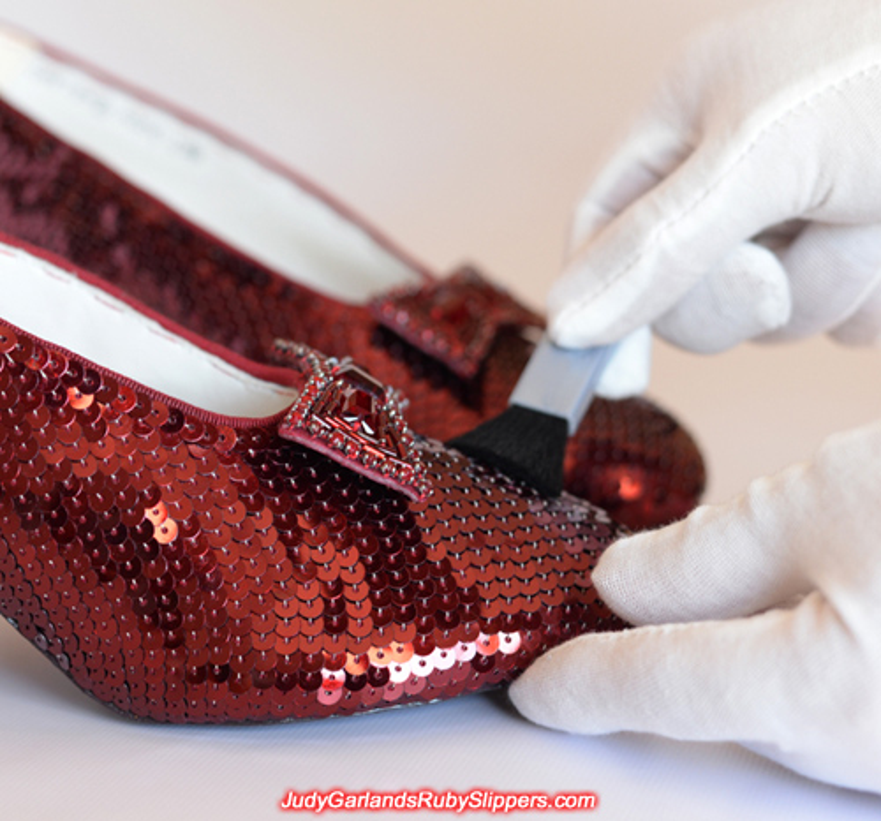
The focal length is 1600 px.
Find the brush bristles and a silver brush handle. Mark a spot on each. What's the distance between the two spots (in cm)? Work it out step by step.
Brush bristles: at (520, 446), depth ≈ 33.0 cm
Silver brush handle: at (561, 381), depth ≈ 35.4 cm
Gap across the image ≈ 1.7 cm
Depth gap = 35.4 - 33.0 = 2.4 cm
Distance = √(gap across the image² + depth gap²) = √(1.7² + 2.4²) = 2.9 cm
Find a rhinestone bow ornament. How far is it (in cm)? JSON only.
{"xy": [353, 420], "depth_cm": 29.9}
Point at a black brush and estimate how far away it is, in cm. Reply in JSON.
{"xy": [540, 416], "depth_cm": 34.8}
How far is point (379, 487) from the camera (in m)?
0.301
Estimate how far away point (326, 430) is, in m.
0.293
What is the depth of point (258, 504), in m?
0.290
